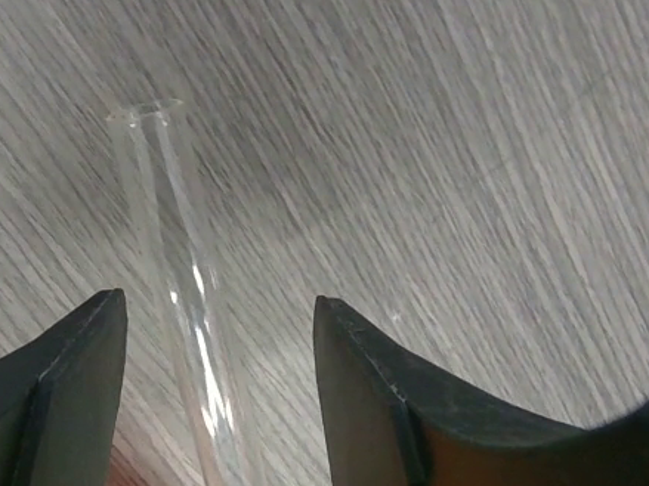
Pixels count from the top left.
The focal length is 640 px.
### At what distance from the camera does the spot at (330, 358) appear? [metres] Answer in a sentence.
The spot at (330, 358) has a depth from the camera of 0.123 m.

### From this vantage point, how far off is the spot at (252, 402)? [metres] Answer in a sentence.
From the viewpoint of this photo, the spot at (252, 402) is 0.187 m away.

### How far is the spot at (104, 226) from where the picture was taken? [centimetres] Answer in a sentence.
In camera coordinates, the spot at (104, 226) has a depth of 15.9 cm.

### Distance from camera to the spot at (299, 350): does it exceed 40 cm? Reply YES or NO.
NO.

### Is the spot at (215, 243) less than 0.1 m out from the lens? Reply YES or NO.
NO.

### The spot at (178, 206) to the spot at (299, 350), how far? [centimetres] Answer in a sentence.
The segment joining the spot at (178, 206) and the spot at (299, 350) has a length of 5.5 cm.

